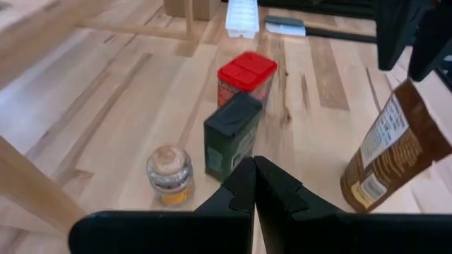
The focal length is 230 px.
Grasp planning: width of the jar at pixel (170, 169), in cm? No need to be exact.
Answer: 4
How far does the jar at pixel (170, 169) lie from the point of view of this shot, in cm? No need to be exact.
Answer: 19
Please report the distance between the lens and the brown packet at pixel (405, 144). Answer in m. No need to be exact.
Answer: 0.17
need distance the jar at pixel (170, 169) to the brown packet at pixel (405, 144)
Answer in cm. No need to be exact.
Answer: 18
